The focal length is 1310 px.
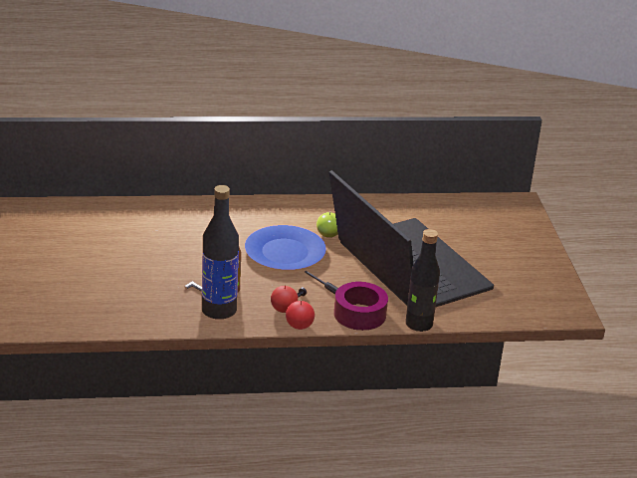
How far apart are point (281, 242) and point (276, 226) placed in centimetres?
5.3

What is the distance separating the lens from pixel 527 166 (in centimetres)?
338.3

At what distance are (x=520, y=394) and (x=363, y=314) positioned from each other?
1132 mm

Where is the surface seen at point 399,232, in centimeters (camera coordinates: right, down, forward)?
(17.1, -1.4, 274.9)

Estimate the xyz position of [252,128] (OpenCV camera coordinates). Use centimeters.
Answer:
(-16.3, -27.2, 322.8)

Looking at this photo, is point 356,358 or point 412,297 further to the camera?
point 356,358

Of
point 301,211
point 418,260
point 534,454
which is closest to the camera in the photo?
point 418,260

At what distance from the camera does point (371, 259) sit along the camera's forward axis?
2.944 meters

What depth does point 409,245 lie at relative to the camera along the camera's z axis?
8.965ft

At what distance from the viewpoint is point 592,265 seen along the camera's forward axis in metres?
4.349

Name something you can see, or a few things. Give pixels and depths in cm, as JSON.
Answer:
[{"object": "laptop", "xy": [395, 248], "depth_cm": 279.7}]

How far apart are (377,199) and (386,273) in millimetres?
394

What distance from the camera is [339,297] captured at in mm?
2806

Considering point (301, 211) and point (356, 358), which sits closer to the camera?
point (301, 211)

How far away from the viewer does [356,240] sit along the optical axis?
2976mm

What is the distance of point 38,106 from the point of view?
5.068m

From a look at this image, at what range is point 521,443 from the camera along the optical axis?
3.573 meters

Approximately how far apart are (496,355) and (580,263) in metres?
0.780
